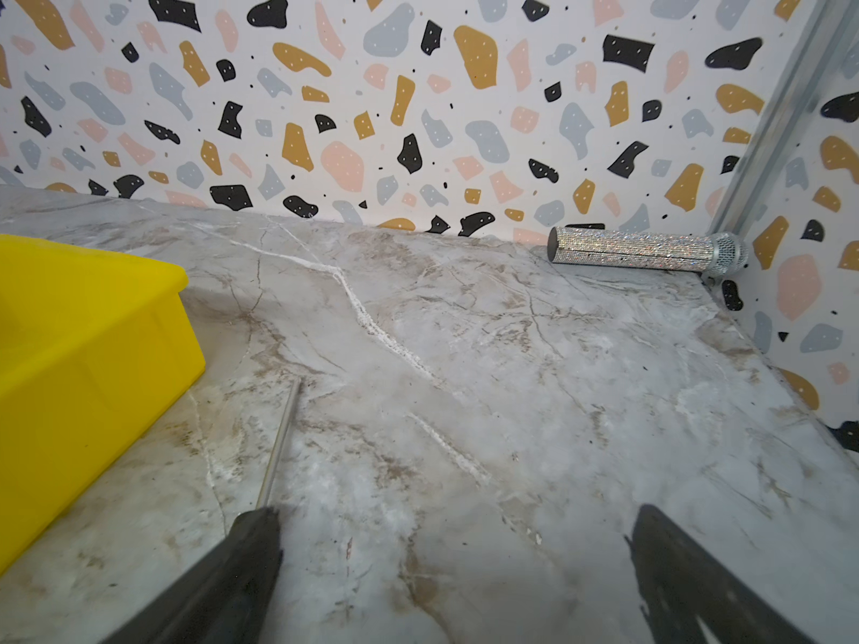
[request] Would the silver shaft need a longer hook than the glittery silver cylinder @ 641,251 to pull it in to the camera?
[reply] no
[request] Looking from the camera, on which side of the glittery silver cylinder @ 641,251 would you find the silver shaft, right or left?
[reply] left
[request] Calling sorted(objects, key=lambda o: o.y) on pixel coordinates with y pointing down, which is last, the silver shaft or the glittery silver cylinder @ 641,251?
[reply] the silver shaft
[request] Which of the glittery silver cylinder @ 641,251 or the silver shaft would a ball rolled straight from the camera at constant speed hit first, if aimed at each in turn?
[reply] the silver shaft
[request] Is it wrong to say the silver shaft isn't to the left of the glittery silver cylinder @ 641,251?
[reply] yes
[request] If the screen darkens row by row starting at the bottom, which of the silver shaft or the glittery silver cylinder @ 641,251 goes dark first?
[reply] the silver shaft
